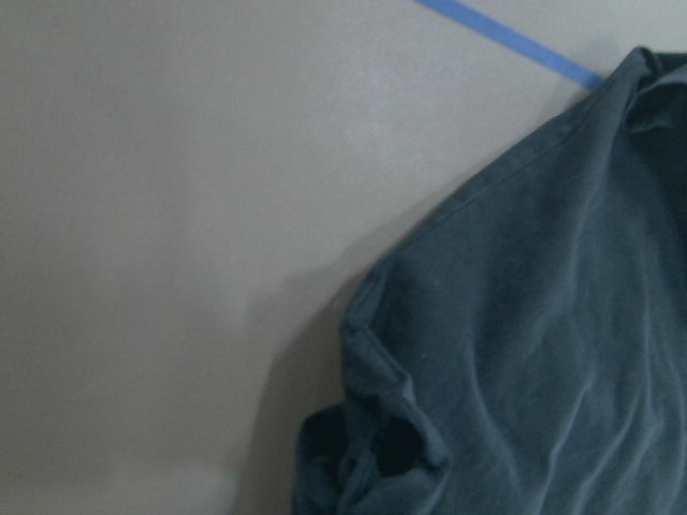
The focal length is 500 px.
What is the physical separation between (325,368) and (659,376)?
0.602 feet

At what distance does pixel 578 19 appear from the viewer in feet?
0.823

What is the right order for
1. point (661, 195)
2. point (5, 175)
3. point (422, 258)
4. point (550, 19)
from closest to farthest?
point (5, 175)
point (422, 258)
point (550, 19)
point (661, 195)

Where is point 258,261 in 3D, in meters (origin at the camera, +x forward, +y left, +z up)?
(0.177, 0.030, 0.000)

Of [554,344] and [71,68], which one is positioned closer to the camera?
[71,68]

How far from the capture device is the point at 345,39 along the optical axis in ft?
0.644

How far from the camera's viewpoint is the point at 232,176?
175mm

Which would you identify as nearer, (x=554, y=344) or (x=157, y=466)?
(x=157, y=466)

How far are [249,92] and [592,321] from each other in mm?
184

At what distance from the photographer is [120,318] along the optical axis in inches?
6.19

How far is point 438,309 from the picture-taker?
0.201m

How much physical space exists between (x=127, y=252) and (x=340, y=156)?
85 mm

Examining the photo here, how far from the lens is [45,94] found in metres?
0.152

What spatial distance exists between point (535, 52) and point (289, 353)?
182mm

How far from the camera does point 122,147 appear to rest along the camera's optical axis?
16.1cm

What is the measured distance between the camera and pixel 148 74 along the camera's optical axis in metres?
0.165

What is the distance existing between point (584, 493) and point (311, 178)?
18.3 centimetres

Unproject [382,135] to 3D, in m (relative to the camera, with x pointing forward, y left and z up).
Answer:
(0.201, -0.016, 0.050)

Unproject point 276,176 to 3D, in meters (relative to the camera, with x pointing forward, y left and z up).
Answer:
(0.182, 0.025, 0.031)

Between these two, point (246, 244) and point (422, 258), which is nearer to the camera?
point (246, 244)

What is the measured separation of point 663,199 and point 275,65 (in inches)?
8.54

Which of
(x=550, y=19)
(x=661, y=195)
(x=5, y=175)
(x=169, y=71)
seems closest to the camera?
(x=5, y=175)

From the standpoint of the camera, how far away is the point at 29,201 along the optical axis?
149 mm
